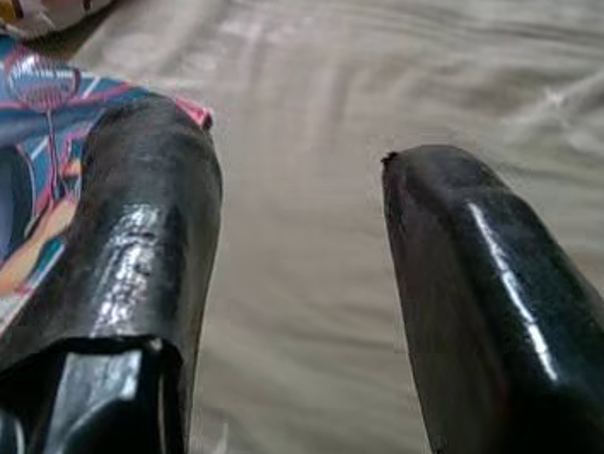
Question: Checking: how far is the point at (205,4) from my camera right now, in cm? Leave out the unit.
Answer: 46.9

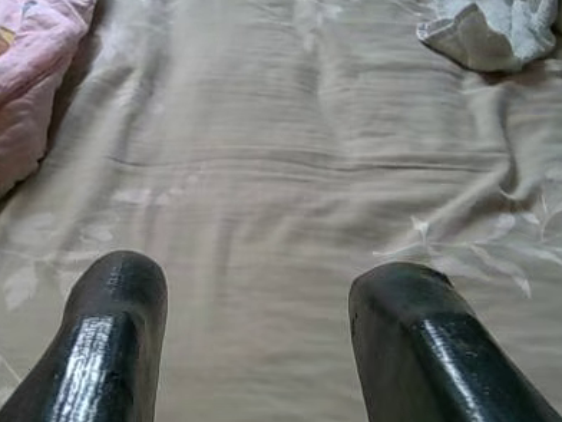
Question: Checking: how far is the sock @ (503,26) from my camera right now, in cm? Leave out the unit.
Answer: 63.1

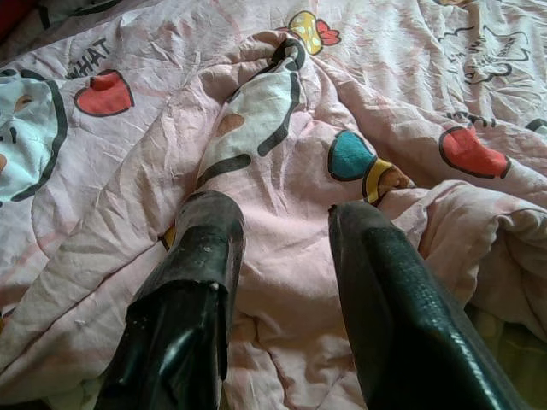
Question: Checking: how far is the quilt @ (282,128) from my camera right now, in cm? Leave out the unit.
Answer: 29.1

